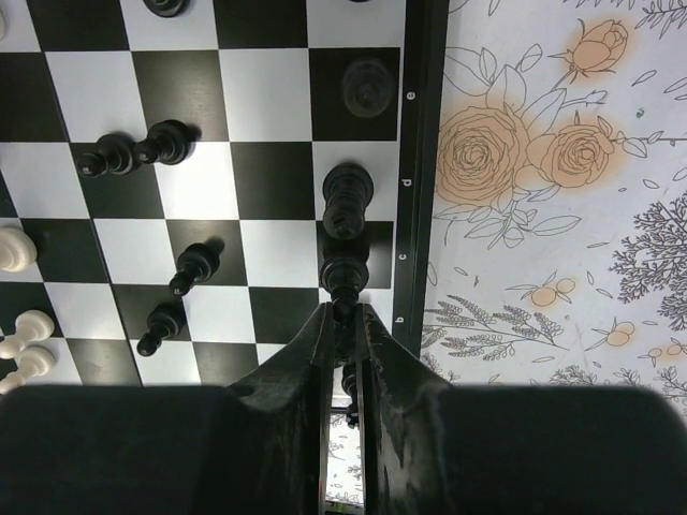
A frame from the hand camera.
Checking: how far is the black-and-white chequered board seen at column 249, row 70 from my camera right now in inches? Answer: 5.8
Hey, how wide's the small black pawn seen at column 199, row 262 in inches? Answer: 0.6
